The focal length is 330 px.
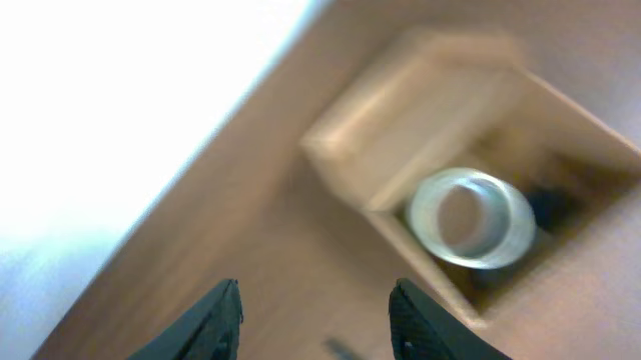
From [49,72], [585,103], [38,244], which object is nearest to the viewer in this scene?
[49,72]

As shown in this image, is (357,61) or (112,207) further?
(112,207)

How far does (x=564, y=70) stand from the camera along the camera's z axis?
361 mm

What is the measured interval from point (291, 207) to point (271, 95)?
16.6 cm

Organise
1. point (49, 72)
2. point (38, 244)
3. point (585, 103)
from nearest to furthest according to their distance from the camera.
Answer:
point (49, 72), point (585, 103), point (38, 244)

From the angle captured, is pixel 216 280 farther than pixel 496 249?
Yes

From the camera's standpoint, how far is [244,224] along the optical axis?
45.7cm

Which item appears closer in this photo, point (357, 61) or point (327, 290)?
point (327, 290)

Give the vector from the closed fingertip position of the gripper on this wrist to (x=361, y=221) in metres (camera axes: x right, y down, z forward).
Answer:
(0.050, 0.017, 0.312)

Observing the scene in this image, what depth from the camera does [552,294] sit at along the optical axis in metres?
0.335

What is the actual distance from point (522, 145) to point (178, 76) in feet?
1.397

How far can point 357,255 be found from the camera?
1.322ft

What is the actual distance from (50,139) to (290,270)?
1.024ft

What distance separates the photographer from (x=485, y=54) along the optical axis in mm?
390

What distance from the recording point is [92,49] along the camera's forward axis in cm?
32.7

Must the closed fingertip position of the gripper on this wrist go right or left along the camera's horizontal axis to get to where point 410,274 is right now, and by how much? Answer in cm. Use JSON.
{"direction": "right", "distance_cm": 10.5}

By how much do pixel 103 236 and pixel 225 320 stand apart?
1.721 feet

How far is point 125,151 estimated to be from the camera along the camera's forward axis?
1.414ft

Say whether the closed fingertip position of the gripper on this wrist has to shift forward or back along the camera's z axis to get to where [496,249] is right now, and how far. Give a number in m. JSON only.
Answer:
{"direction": "forward", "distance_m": 0.247}

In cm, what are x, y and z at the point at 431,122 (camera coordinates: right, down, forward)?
(13.4, -7.1, 39.7)

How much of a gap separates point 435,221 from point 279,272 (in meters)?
0.208

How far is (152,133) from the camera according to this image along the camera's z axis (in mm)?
445

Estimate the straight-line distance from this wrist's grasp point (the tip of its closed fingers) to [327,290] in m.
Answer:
0.330

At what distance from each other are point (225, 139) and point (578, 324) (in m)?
0.480

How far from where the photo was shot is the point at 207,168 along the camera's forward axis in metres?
0.489

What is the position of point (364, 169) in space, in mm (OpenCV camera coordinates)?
(54, -14, 414)

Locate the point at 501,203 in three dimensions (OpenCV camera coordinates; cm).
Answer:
(19.6, 2.5, 35.3)
